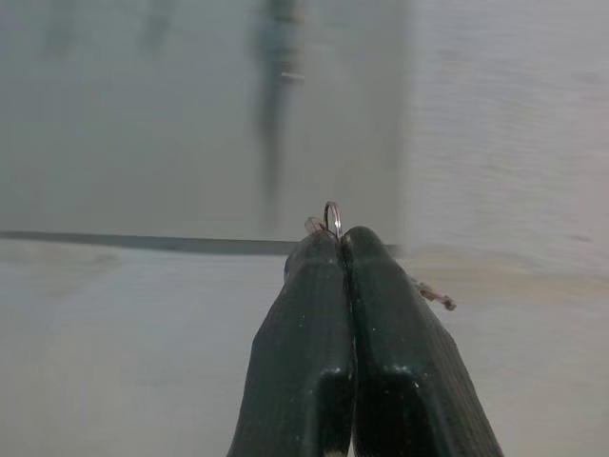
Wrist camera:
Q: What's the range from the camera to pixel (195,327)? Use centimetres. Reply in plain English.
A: Pixel (195,327) appears at a camera distance of 27.6 cm.
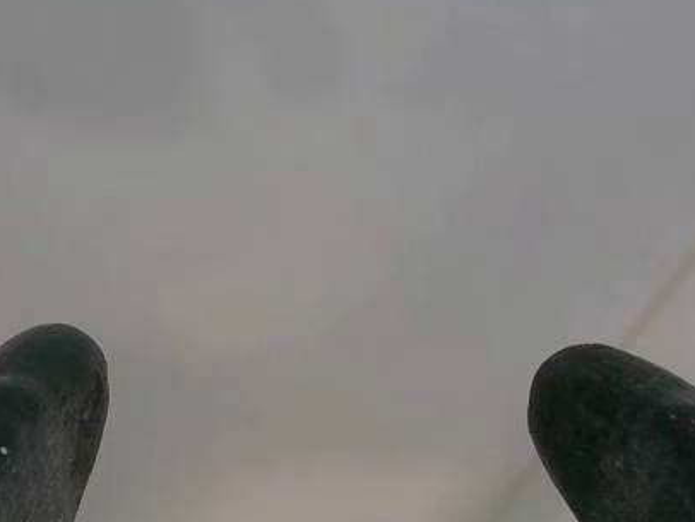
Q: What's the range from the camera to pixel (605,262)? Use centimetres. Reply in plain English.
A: Pixel (605,262) appears at a camera distance of 31.3 cm.
